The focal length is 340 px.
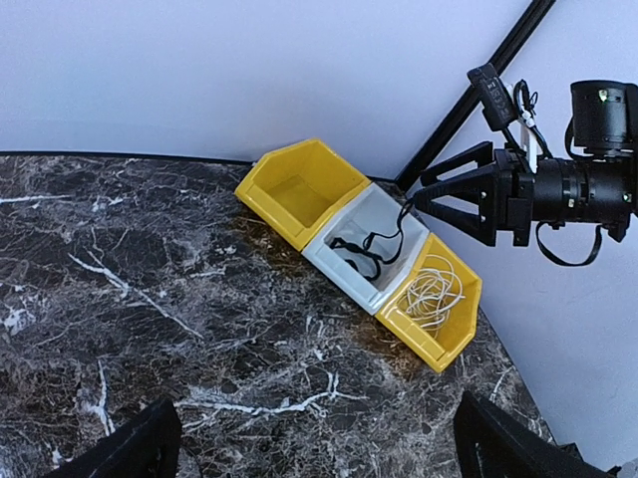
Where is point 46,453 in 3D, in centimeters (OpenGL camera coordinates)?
(-21.1, -17.0, -17.7)

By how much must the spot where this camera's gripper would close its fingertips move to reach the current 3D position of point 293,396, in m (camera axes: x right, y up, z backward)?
(-0.020, -0.105, -0.232)

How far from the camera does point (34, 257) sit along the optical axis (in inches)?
10.84

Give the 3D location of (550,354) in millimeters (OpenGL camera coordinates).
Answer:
(470, -222, -531)

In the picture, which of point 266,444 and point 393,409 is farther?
point 393,409

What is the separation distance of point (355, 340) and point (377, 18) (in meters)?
0.471

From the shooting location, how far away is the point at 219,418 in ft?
0.903

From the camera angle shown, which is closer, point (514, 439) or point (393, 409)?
point (514, 439)

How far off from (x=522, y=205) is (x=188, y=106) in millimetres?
437

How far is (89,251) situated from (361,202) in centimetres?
35.6

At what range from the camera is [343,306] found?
1.445ft

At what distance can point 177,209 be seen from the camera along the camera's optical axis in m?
0.415

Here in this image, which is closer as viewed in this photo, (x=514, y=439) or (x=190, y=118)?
(x=514, y=439)

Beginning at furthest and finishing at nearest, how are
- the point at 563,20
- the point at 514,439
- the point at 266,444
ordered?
the point at 563,20 → the point at 266,444 → the point at 514,439

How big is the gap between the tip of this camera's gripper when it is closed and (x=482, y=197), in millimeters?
225

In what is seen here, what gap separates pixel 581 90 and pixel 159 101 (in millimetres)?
493

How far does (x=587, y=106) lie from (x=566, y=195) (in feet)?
0.266

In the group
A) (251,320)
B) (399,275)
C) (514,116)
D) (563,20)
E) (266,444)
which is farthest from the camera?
(563,20)

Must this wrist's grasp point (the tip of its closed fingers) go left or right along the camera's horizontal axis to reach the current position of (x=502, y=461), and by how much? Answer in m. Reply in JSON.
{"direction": "right", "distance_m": 0.042}

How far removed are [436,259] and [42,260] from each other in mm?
528

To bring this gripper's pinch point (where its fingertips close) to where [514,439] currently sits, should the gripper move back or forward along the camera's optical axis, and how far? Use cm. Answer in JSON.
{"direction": "back", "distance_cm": 3.2}

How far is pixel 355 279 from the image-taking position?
420 millimetres

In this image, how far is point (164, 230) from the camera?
0.385 metres

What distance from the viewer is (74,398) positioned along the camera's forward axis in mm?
220

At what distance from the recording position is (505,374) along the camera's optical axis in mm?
501

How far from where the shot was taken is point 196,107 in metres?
0.456

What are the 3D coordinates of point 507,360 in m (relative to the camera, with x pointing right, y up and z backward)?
(0.363, -0.222, -0.532)
